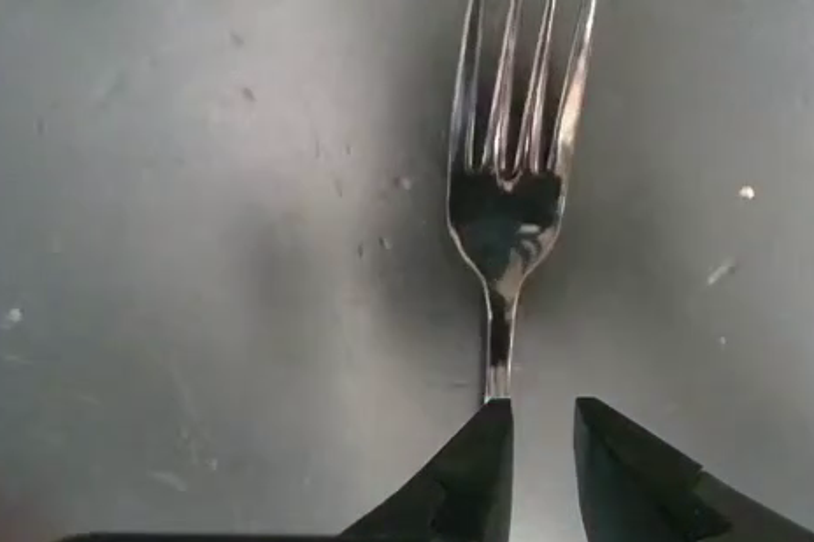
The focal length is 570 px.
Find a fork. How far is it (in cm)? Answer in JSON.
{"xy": [507, 174], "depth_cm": 12.1}
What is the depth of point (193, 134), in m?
0.117
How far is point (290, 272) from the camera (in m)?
0.128
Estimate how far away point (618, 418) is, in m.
0.094
